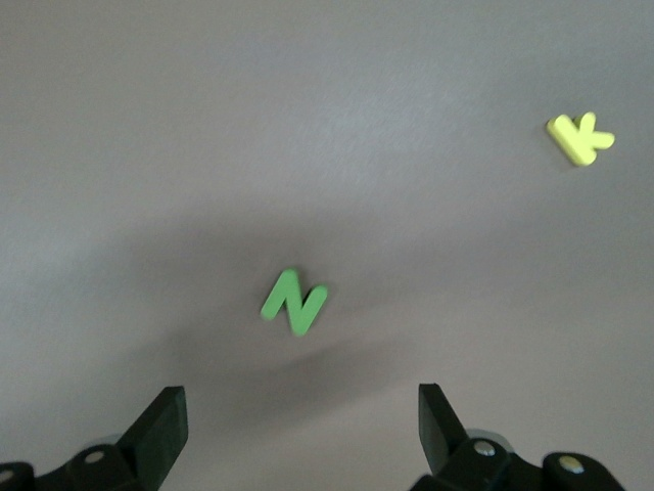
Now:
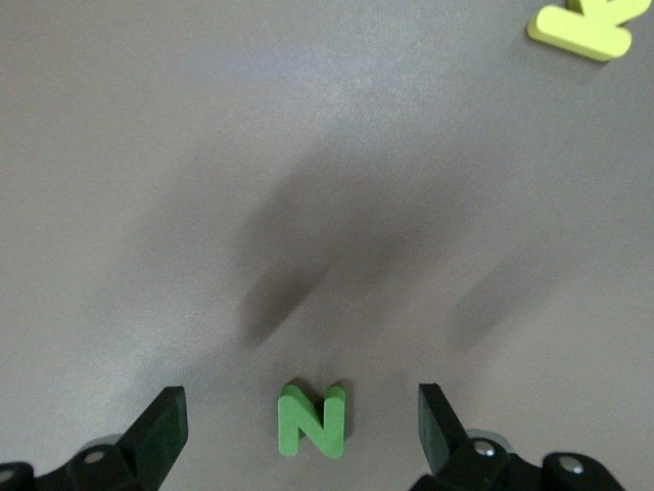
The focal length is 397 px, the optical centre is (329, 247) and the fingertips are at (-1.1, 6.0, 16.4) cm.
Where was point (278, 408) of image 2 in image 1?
[279, 277]
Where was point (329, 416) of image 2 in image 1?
[311, 300]
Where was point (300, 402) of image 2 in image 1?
[296, 280]
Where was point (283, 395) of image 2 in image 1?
[287, 269]
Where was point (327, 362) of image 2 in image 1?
[327, 263]
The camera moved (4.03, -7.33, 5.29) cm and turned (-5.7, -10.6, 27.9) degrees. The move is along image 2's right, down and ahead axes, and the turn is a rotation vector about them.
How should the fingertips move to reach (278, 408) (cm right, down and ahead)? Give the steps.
Same point in image 1: (279, 277)
Lens distortion: small
Corrected for the turn = (279, 277) rotated by (5.7, 10.6, -27.9) degrees = (360, 241)
Parallax in y = 241 - 408 = -167 px
Pixels from centre = 241 - 247 = -6 px
Depth = (focal length * move down - pixels from centre * move ahead) / parallax = (397 * (-7.33) - (-6) * 5.29) / (-167) = (-2910.01 - (-31.74)) / (-167) = -2878.27 / (-167) = 17.2 cm
Right of the camera = (x - centre x) * depth / focal length = (278 - 329) * 17.2 / 397 = -2.2 cm
Down from the camera = (y - centre y) * depth / focal length = (408 - 247) * 17.2 / 397 = 7.0 cm
Offset = (right, down, depth) - fingertips = (-2.2, 7.0, 17.2) - (-1.1, 6.0, 16.4) = (-1.1, 1.0, 0.8) cm
Between the fingers? maybe
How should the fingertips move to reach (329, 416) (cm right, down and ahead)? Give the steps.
Same point in image 1: (311, 300)
Lens distortion: small
Corrected for the turn = (311, 300) rotated by (5.7, 10.6, -27.9) degrees = (400, 247)
Parallax in y = 247 - 416 = -169 px
Pixels from centre = 247 - 247 = 0 px
Depth = (focal length * move down - pixels from centre * move ahead) / parallax = (397 * (-7.33) - 0 * 5.29) / (-169) = (-2910.01 - 0) / (-169) = -2910.01 / (-169) = 17.2 cm
Right of the camera = (x - centre x) * depth / focal length = (329 - 329) * 17.2 / 397 = 0.0 cm
Down from the camera = (y - centre y) * depth / focal length = (416 - 247) * 17.2 / 397 = 7.3 cm
Offset = (right, down, depth) - fingertips = (0.0, 7.3, 17.2) - (-1.1, 6.0, 16.4) = (1.1, 1.3, 0.8) cm
Between the fingers? maybe
